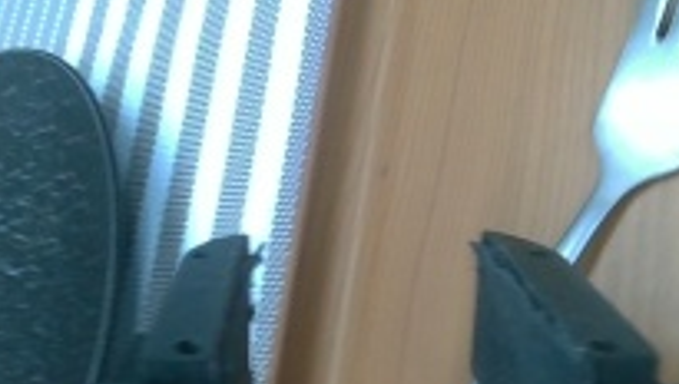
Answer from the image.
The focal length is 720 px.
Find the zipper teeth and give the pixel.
Not in view

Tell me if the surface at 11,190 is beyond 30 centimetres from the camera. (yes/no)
No

